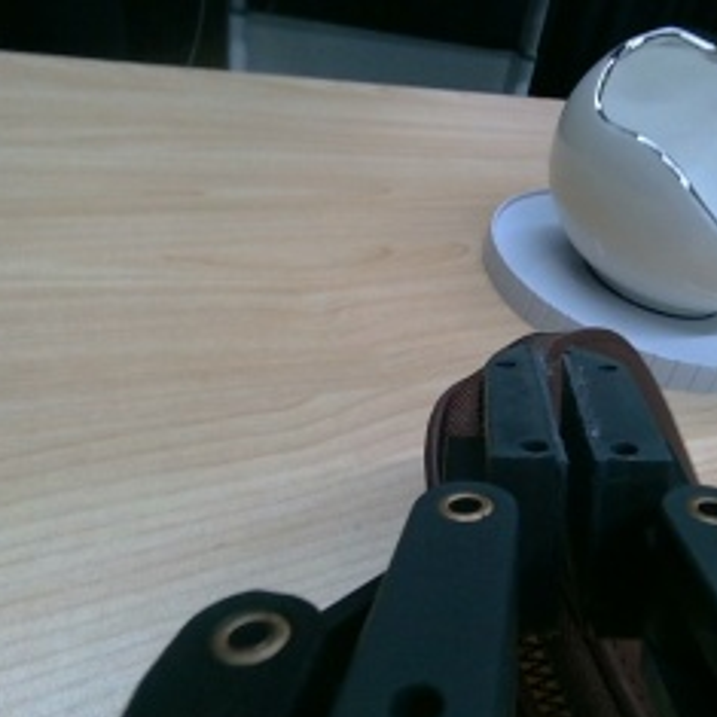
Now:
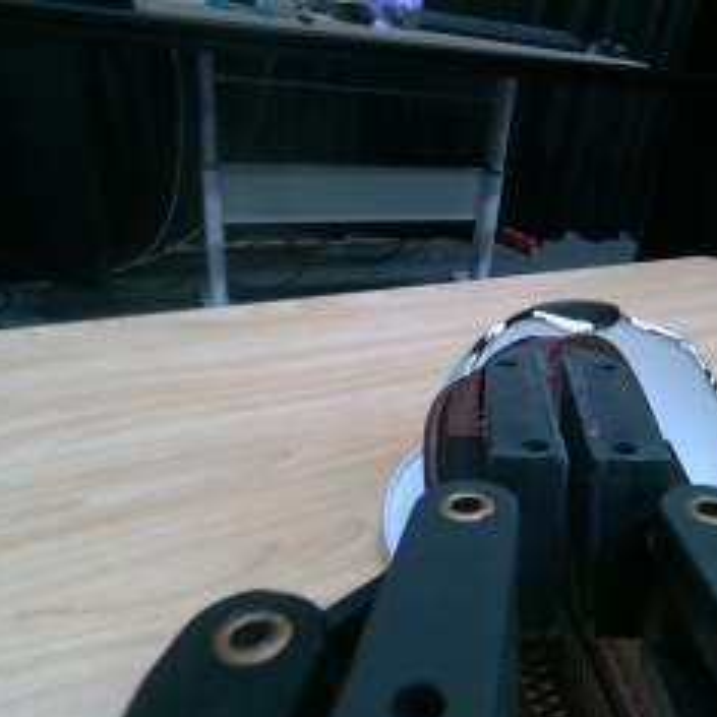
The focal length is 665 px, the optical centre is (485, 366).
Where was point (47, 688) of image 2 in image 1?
[205, 308]
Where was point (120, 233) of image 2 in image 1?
hidden
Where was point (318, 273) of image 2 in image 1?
hidden
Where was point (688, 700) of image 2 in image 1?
on the gripper
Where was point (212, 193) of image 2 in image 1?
[237, 42]
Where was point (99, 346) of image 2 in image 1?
[193, 86]
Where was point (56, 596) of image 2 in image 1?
[197, 251]
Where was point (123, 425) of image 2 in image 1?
[230, 146]
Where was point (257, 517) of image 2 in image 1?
[369, 228]
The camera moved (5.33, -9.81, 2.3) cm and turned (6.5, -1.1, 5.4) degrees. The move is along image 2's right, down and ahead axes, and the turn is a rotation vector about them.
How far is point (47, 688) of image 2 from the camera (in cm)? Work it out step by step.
Same point in image 1: (205, 308)
Lens distortion: small
Without the rotation = (205, 308) rotated by (-6.5, 1.1, -5.4) degrees = (220, 409)
Shift in y = 409 - 688 = -279 px
Pixels from centre = 409 - 366 = 43 px
Depth = (focal length × move down - pixels from centre × move ahead) / shift = (665 × (-9.81) - 43 × 2.3) / (-279) = (-6523.65 - 98.9) / (-279) = -6622.55 / (-279) = 23.7 cm
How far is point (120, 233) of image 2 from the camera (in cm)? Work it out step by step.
Same point in image 1: hidden, so can't triangulate
Estimated depth ≈ 179.4 cm
